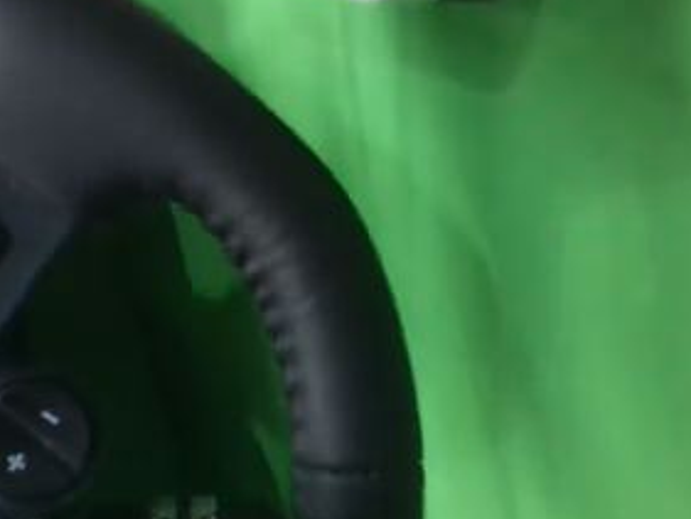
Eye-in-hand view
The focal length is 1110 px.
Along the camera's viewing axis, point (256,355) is 350 millimetres out.
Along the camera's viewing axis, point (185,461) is 365 millimetres out.
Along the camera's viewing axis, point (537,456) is 312 millimetres out.
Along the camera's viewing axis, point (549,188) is 298 millimetres out.
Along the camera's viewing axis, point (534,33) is 292 millimetres out.
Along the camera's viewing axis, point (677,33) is 276 millimetres out.
